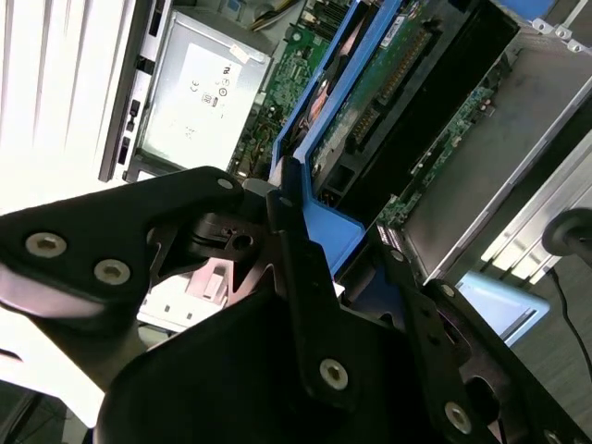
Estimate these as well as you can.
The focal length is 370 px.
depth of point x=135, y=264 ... 7 centimeters
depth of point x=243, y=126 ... 31 centimeters
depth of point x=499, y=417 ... 9 centimeters
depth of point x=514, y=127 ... 37 centimeters
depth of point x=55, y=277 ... 6 centimeters
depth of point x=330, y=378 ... 6 centimeters
